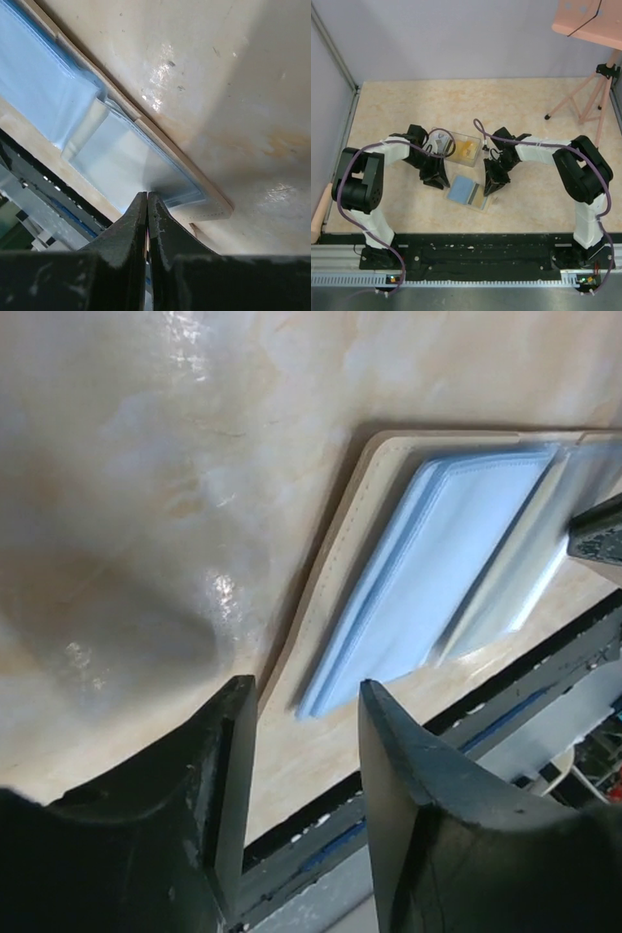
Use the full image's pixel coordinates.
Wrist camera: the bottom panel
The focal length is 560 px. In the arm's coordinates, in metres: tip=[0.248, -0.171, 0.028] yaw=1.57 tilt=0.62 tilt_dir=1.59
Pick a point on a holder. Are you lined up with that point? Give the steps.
Holder: pixel (346, 557)
Where the gripper would land if lowered straight down: (264, 649)
Gap right in the image ~ 0.023 m
Gap up in the image ~ 0.026 m
Image right, in the arm's axes = (cos(yaw), sin(yaw)) = (cos(1.57), sin(1.57)) = (0.001, 1.000)
Image up, in the arm's axes = (-sin(yaw), cos(yaw)) = (-1.000, 0.001)
Move = gap right * image right + gap up * image up = 0.023 * (0.001, 1.000) + 0.026 * (-1.000, 0.001) = (-0.026, 0.023) m
Target = tip + move = (0.248, -0.171) + (-0.026, 0.023) = (0.222, -0.148) m
Distance to move = sqrt((-0.026)**2 + 0.023**2) = 0.035 m
Lined up (within 0.02 m)? 0.035 >= 0.02, so no
